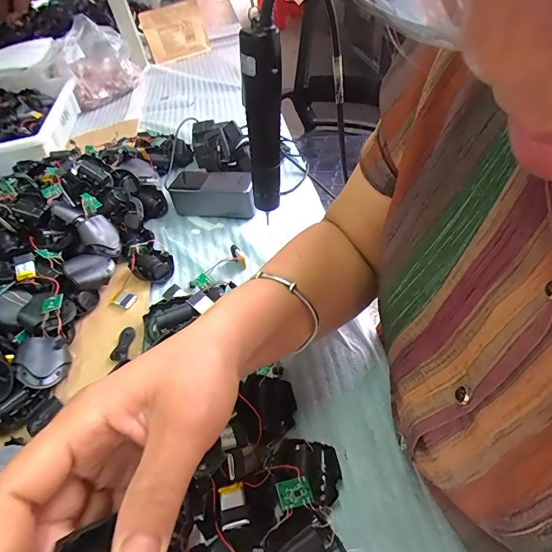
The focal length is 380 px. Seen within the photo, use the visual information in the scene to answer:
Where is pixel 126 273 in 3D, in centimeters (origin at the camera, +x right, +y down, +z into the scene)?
(-20.2, -0.4, 51.9)

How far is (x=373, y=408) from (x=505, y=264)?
0.212 metres

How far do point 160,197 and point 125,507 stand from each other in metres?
0.527

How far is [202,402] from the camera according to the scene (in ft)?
0.587

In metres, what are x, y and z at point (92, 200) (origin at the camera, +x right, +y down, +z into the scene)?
(-0.255, -0.104, 0.534)

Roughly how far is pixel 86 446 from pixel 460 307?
0.200 metres

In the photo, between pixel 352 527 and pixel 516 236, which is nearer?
pixel 516 236

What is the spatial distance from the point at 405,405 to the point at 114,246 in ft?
1.405

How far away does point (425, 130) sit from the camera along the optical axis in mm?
237

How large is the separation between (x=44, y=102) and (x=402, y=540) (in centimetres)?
106.2

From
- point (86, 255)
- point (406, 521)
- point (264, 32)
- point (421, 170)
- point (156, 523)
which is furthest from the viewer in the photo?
point (86, 255)

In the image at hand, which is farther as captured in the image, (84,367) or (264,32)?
(84,367)

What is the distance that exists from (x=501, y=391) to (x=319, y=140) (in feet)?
3.962

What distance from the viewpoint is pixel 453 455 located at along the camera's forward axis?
231 mm

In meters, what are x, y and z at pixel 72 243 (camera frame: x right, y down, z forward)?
(-0.276, -0.044, 0.522)

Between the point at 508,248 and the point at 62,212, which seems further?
the point at 62,212

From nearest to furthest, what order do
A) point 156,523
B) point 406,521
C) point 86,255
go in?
point 156,523, point 406,521, point 86,255

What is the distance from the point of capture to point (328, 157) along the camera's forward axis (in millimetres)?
1224

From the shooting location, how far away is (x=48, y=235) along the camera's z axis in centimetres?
50.0

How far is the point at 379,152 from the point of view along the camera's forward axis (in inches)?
11.50

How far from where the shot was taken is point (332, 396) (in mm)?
370

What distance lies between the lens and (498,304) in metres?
0.198

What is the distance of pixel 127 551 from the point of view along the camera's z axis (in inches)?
5.44
